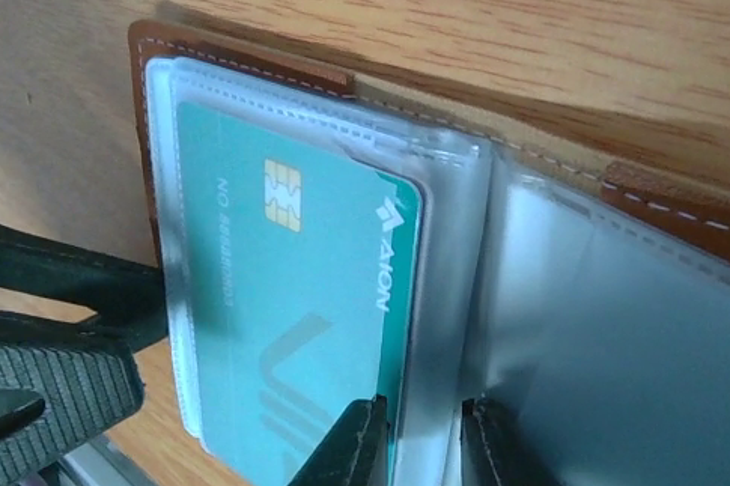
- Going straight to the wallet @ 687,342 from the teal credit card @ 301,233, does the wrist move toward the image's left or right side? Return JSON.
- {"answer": "right"}
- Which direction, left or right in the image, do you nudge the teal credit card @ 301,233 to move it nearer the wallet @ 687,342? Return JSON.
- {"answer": "right"}
